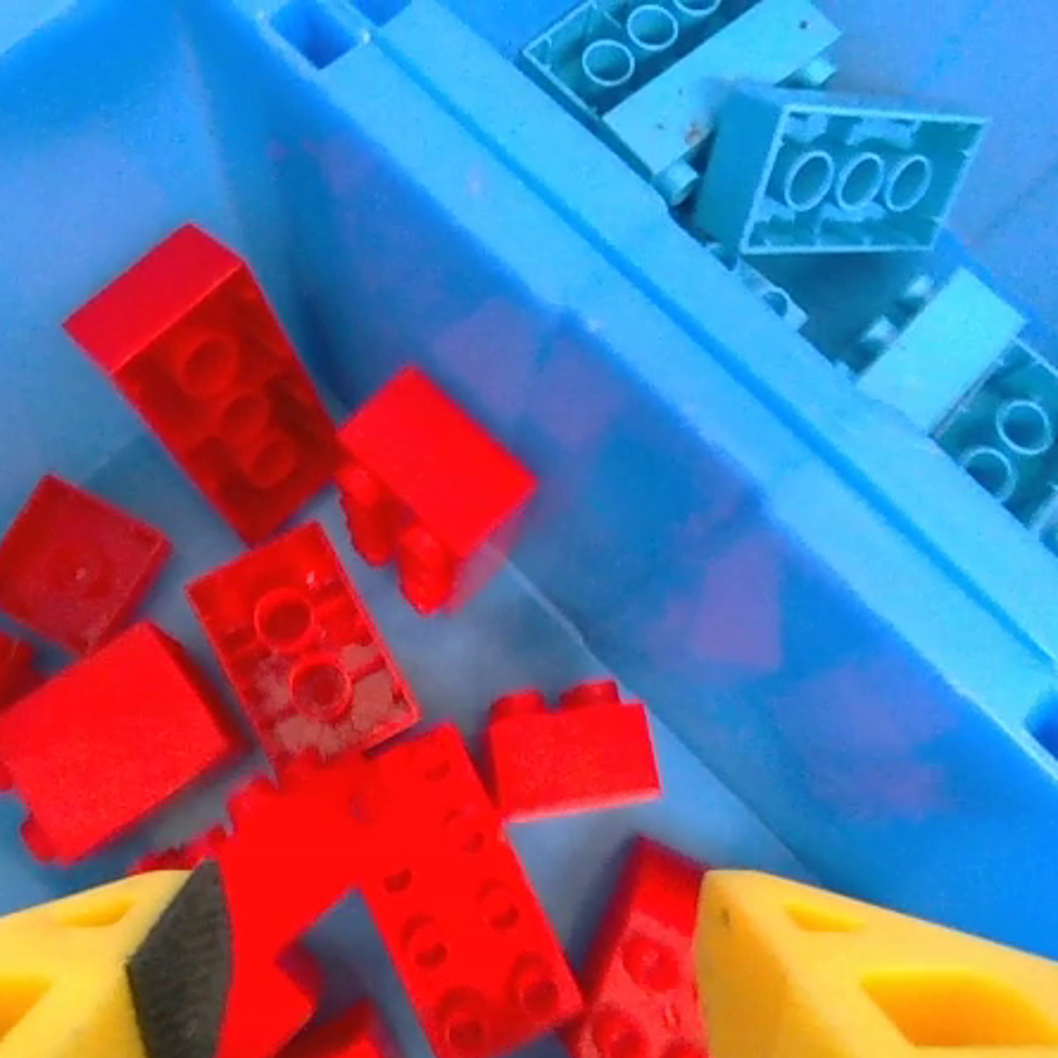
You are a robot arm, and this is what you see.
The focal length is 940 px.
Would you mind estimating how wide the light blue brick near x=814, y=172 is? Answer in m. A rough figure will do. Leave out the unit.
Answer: 0.03
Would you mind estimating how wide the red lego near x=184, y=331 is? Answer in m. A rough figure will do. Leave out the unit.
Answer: 0.03
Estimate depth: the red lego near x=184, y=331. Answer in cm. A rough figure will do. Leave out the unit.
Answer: 17
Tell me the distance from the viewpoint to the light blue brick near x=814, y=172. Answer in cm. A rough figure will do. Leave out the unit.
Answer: 21
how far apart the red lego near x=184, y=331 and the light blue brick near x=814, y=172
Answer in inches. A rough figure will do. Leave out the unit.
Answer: 6
